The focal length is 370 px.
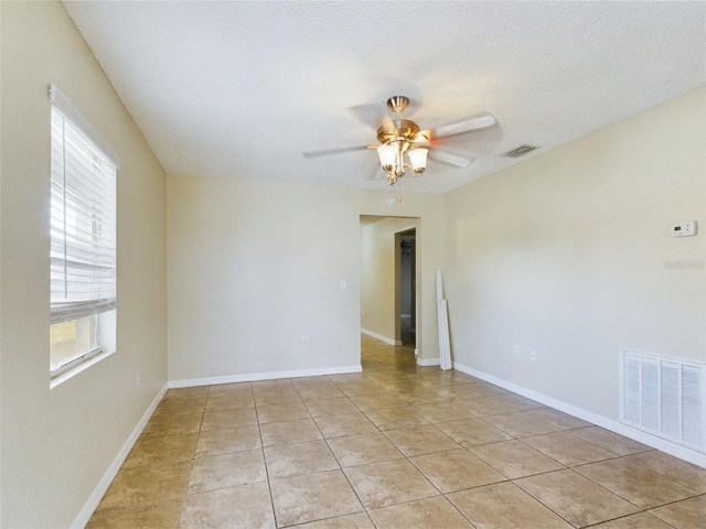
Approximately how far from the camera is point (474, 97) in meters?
2.51

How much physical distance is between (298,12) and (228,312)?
11.2ft

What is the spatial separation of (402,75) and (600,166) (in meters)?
1.95

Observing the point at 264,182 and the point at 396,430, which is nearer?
the point at 396,430

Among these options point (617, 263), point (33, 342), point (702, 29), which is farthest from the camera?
point (617, 263)

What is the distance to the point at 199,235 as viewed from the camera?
170 inches

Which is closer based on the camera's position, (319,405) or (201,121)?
(201,121)

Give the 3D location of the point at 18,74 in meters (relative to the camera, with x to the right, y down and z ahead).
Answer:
(-1.19, -0.68, 1.33)

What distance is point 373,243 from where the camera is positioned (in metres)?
7.61

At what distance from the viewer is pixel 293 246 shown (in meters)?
4.65

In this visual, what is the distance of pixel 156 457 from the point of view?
2.53 m

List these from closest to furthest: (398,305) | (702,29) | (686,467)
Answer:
(702,29) < (686,467) < (398,305)

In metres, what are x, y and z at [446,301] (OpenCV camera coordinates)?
(1.28, 0.51, 5.13)

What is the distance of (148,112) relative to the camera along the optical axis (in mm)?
2697

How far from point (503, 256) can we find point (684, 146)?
187 cm

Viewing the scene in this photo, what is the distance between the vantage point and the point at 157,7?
65.3 inches

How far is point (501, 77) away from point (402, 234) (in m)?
4.30

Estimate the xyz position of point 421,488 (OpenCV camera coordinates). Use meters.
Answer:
(0.40, 1.30, 2.16)

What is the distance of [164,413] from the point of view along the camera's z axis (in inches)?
132

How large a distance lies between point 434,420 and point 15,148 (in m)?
3.20

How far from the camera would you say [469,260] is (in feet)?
15.6

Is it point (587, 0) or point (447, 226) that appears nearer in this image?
point (587, 0)

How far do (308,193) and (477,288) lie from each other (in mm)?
2410
